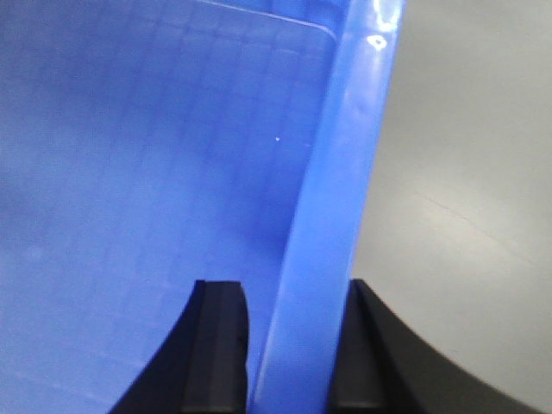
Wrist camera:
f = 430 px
farthest of the point at (181, 131) and the point at (142, 353) = point at (181, 131)
the point at (235, 77) depth value (inches) = 11.3
line length the point at (272, 297) to the point at (240, 396) (inches) = 6.9
far object the point at (272, 297) vs the point at (245, 31) = point at (245, 31)
the point at (240, 396) distance to camera (inches) = 3.0
camera range to the point at (120, 209) (inches) = 10.4
Distance (the point at (142, 353), the point at (120, 209)) (inches) = 3.4
